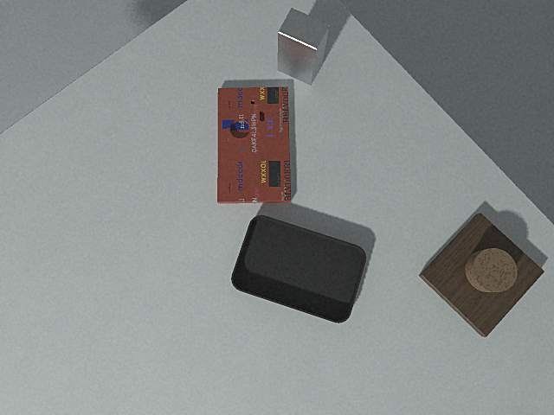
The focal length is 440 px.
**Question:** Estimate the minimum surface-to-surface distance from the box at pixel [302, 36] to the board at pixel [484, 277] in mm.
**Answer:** 215

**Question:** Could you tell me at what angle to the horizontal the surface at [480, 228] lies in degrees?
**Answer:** 0

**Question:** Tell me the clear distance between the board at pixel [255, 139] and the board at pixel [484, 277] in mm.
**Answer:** 145

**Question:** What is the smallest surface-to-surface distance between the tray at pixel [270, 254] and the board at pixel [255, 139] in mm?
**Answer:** 15

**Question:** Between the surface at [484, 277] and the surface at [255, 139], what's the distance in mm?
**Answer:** 255

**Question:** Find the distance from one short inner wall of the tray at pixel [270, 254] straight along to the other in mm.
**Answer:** 114

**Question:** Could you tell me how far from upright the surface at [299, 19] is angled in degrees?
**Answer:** 90

